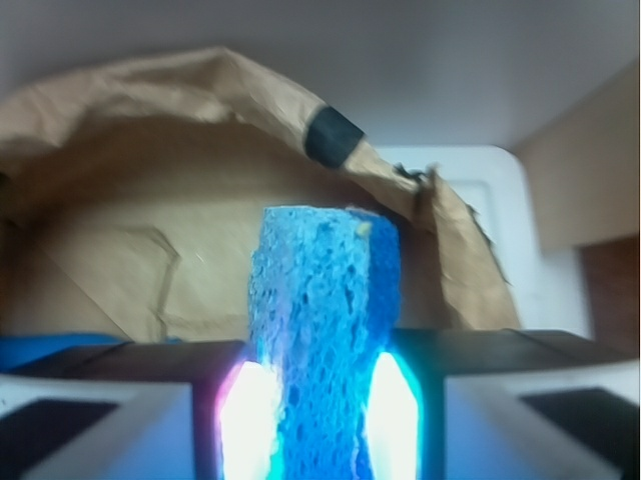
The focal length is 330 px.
From this vantage point, how far off is the spot at (x=158, y=152) in centimetres? Leave out the unit.
=> 17.5
Judging from the image, how far is the spot at (x=77, y=325) from the spot at (x=378, y=135) in centimetres? Leave out the unit.
=> 21.9
Am I right that the spot at (x=237, y=240) is closer to the camera than the spot at (x=168, y=87), or not? (yes/no)
=> No.
please estimate depth for the spot at (x=378, y=135)
(in centimetres) Leave out the unit.
=> 21.5
What distance separates the spot at (x=237, y=240) from the spot at (x=158, y=152) in centimetres? Leave out the unit.
=> 6.8
